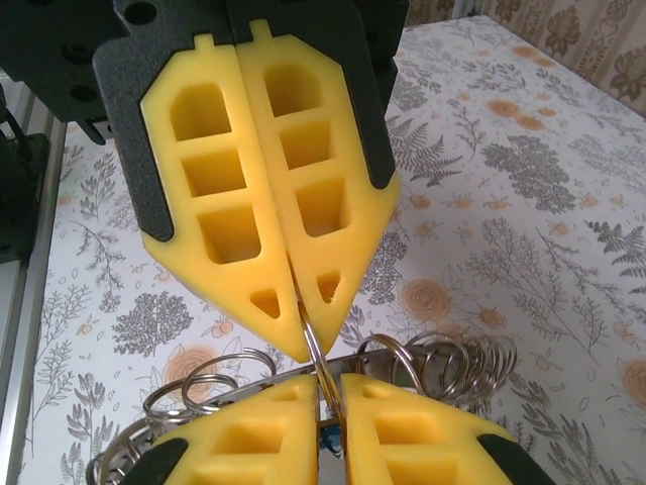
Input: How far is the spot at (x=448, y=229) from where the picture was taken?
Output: I'd estimate 15.0 in.
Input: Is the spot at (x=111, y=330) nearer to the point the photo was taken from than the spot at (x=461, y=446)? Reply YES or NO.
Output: NO.
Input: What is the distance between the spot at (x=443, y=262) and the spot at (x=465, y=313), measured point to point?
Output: 2.1 in
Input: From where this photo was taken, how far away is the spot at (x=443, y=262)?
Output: Approximately 14.1 in.
